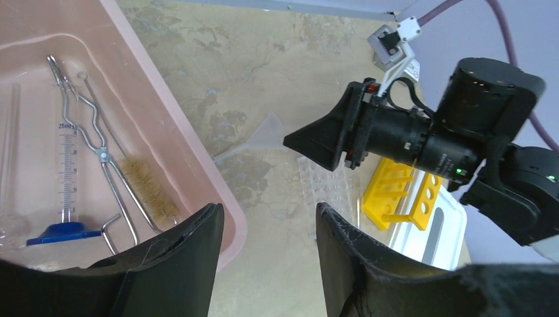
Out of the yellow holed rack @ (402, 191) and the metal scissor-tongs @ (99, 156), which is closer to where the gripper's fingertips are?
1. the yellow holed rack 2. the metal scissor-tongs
2
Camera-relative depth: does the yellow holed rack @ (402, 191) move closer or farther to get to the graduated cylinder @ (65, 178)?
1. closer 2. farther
1
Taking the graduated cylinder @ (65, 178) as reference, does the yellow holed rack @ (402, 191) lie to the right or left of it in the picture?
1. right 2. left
1
